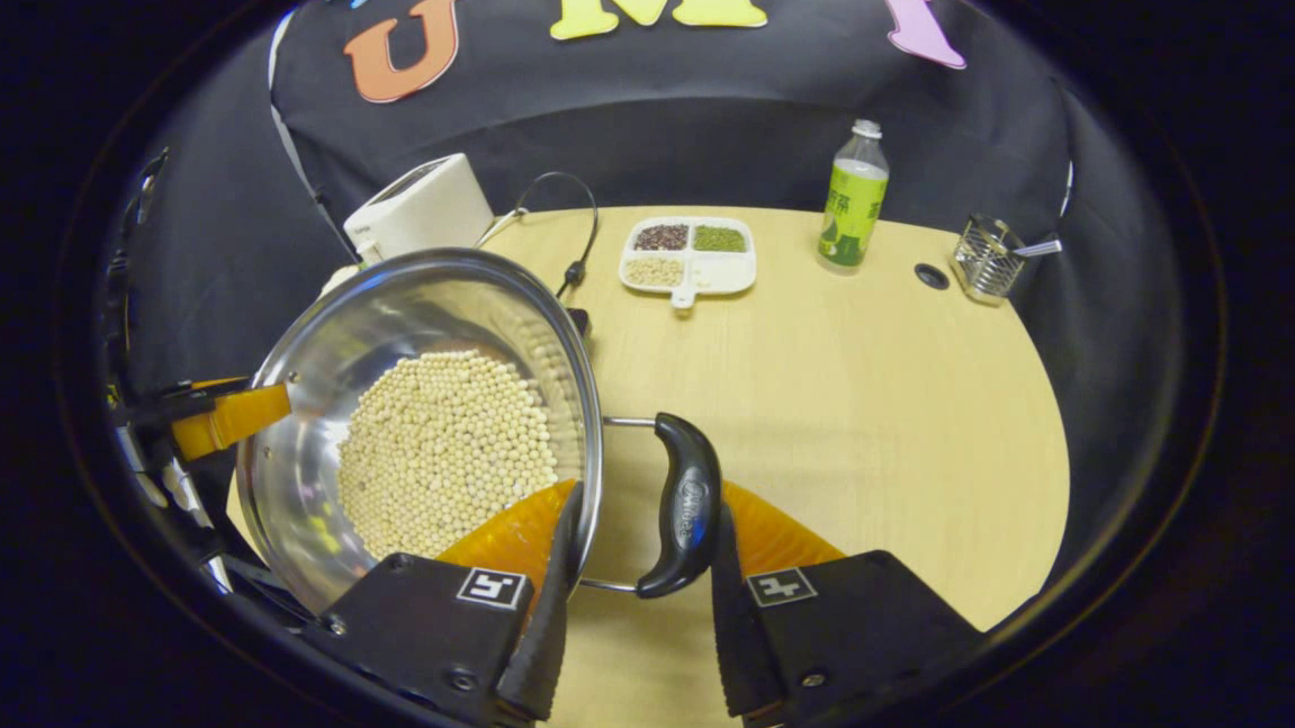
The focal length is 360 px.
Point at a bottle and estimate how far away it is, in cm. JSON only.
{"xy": [859, 168], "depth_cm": 27.7}
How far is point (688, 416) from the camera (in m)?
0.30
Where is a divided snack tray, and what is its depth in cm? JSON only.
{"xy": [718, 271], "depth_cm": 39.4}
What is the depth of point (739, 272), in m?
0.39
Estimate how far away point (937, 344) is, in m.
0.30
